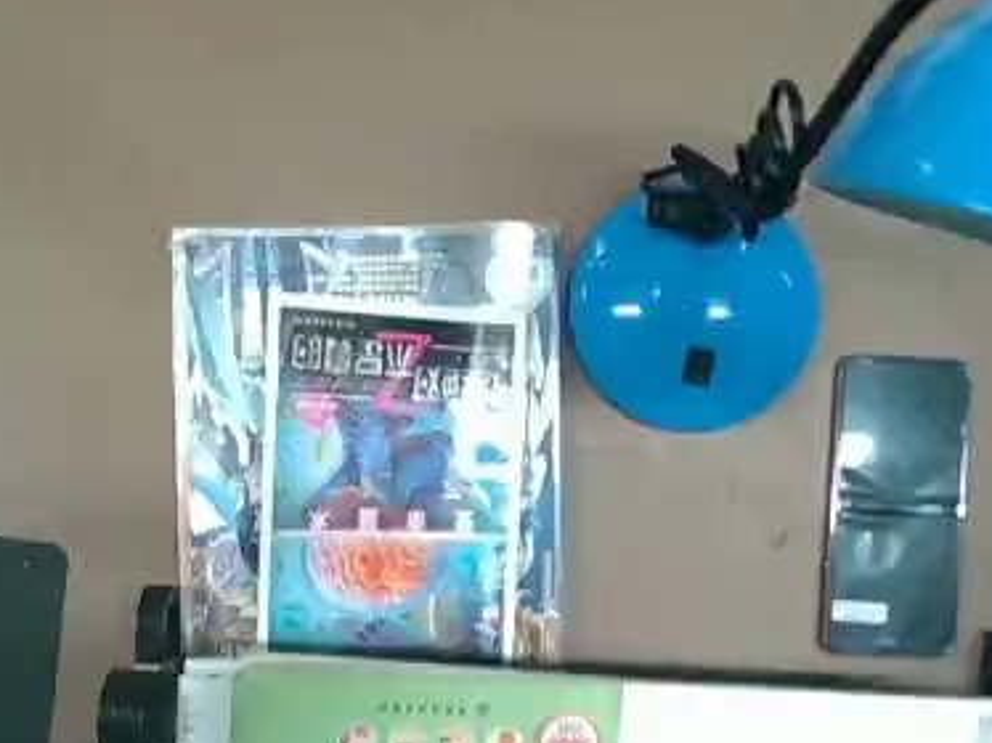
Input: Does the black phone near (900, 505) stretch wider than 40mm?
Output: yes
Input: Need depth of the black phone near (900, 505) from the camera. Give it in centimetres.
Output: 57.4cm
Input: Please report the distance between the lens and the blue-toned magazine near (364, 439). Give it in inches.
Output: 21.6in
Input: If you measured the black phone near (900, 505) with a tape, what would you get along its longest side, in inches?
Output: 6.7in
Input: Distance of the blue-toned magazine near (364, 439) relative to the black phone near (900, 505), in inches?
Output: 11.9in
